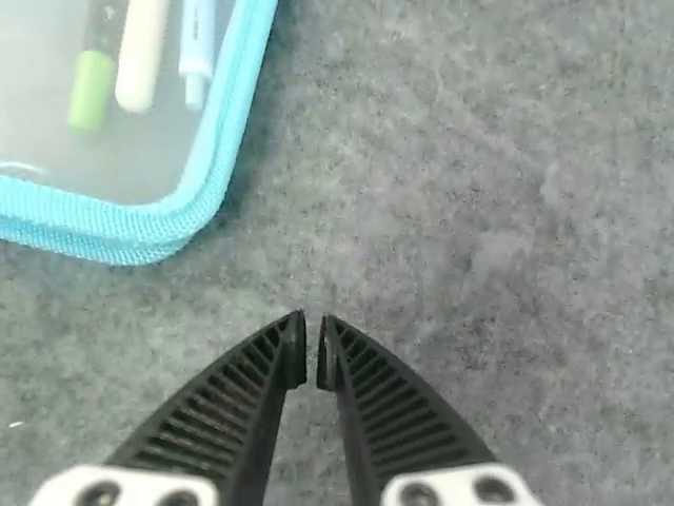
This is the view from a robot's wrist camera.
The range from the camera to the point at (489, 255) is 17.8 cm.
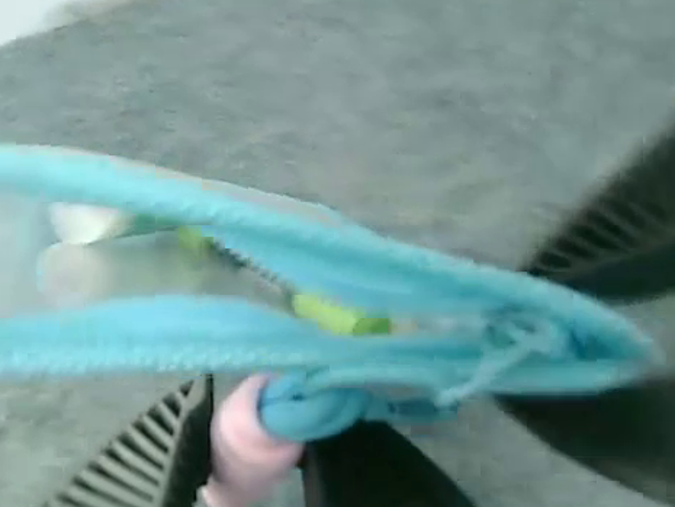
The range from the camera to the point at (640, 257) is 12.8 cm.
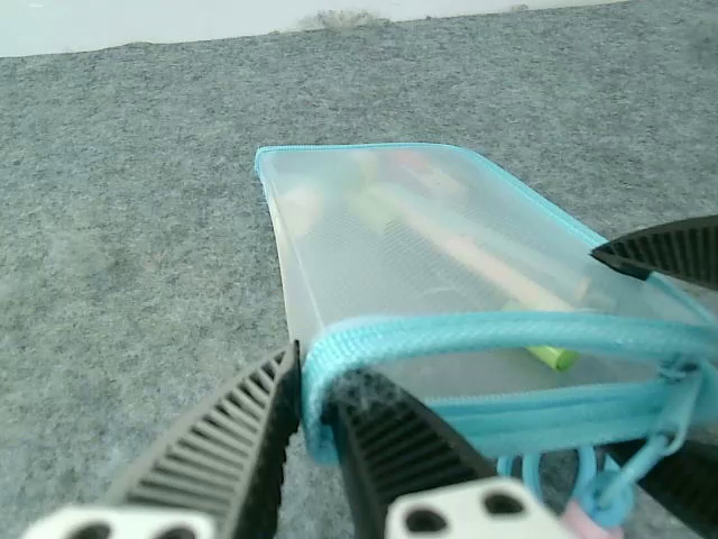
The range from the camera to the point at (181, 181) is 33.1 cm.
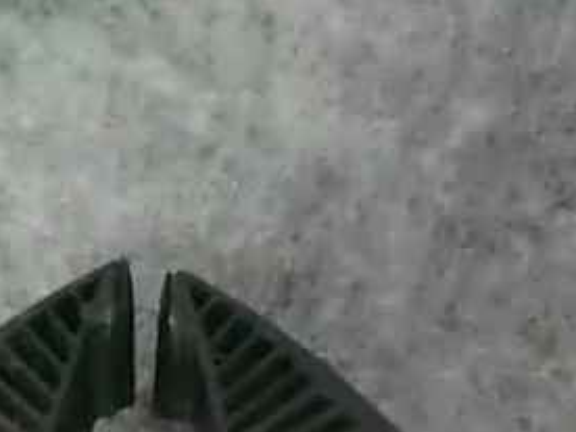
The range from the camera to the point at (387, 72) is 16.3 cm.
